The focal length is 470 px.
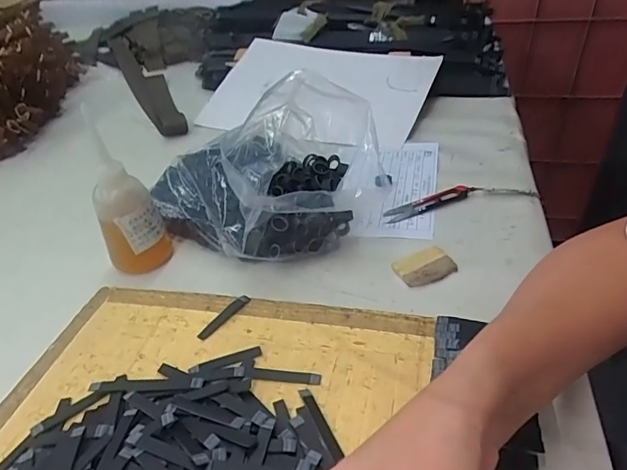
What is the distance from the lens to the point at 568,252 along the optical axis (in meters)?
0.350

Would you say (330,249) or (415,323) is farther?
(330,249)

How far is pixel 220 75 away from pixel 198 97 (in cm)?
7.4

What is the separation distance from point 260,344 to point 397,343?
114mm

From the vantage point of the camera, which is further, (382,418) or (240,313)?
(240,313)

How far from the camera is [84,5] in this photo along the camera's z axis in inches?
54.69

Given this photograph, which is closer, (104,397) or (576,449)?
(576,449)

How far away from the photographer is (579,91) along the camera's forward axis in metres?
1.402

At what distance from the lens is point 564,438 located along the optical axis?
1.042 feet

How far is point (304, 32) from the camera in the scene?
943mm

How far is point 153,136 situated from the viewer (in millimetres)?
822

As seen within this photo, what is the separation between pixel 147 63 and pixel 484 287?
3.157 ft

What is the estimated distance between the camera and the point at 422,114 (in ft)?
2.537

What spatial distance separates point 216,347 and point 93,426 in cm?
10.6

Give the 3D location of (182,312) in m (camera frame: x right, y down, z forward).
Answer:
(-0.122, 0.072, 0.442)

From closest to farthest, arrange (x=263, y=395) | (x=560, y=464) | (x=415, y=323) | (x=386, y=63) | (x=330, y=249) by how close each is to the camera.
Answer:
(x=560, y=464) < (x=263, y=395) < (x=415, y=323) < (x=330, y=249) < (x=386, y=63)

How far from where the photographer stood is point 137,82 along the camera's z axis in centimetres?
102.0

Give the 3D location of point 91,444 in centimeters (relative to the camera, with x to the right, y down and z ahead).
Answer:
(-15.5, 14.7, 33.1)

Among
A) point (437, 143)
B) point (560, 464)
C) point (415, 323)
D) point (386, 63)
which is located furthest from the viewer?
point (386, 63)

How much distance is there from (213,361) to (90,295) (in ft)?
0.609

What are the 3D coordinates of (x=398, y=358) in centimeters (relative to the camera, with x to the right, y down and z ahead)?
(6.7, 9.8, 37.5)

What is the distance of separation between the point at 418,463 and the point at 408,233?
330 millimetres

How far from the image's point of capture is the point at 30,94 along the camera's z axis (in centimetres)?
83.3
